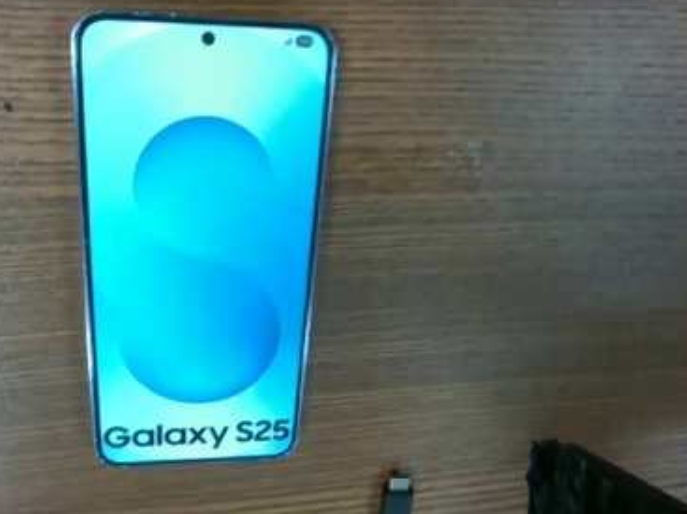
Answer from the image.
what correction lines the end effector up with the phone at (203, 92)? horizontal and vertical
A. 0.6in to the left, 1.5in up
B. 0.6in to the left, 1.5in down
Answer:
A
In gripper-forward terms, how far away is the phone from the tips?
A. 3.9in
B. 7.2in
Answer:
A
